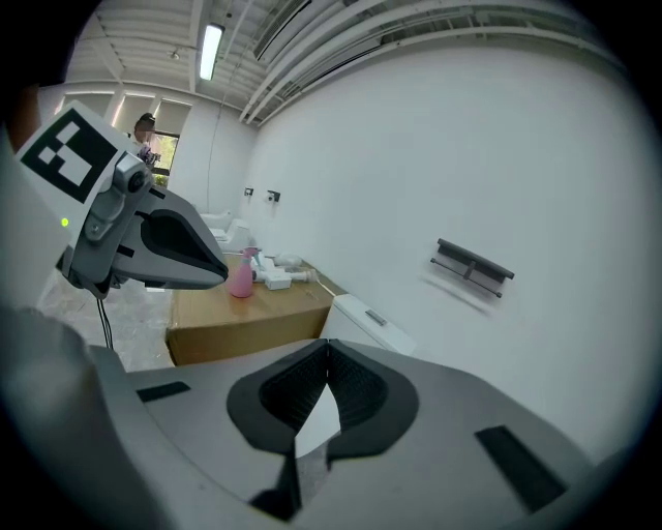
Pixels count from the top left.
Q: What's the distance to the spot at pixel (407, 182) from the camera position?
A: about 67.5 cm
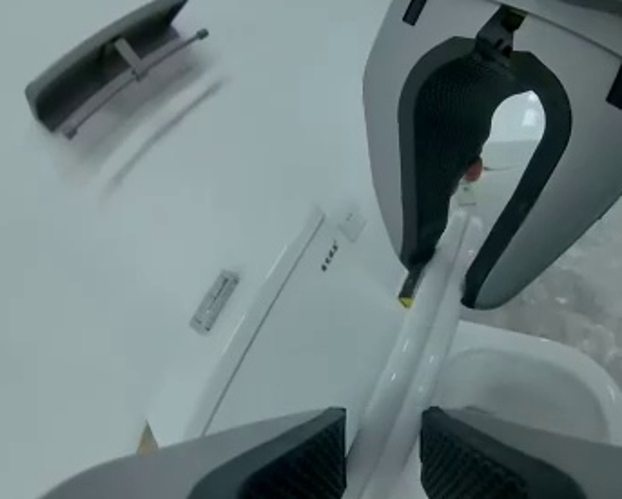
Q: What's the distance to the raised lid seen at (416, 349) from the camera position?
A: about 11.0 cm
